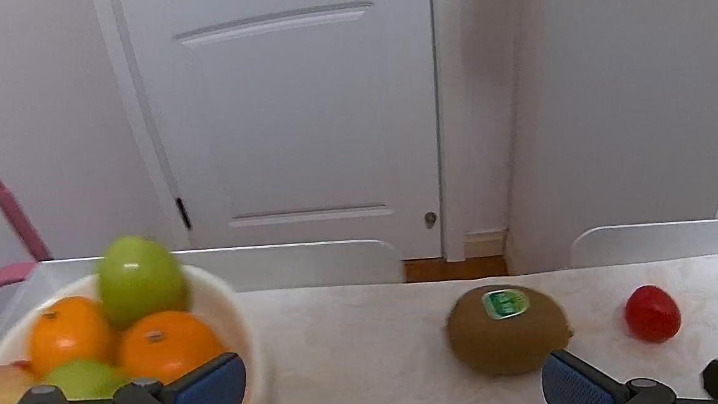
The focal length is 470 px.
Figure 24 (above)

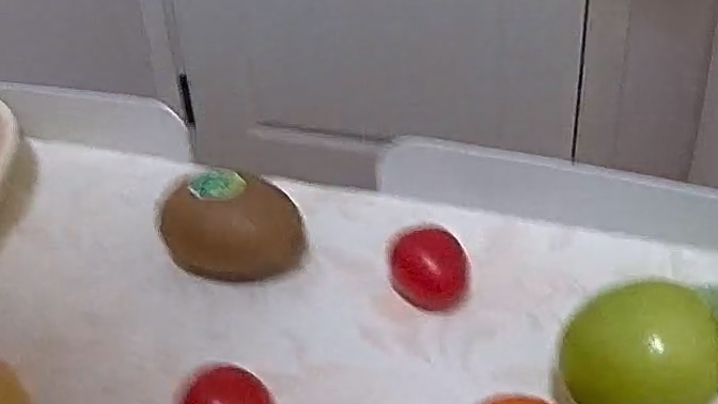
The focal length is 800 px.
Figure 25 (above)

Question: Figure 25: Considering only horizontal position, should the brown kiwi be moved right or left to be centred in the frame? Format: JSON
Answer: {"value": "right"}

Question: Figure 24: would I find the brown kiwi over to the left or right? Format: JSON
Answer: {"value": "right"}

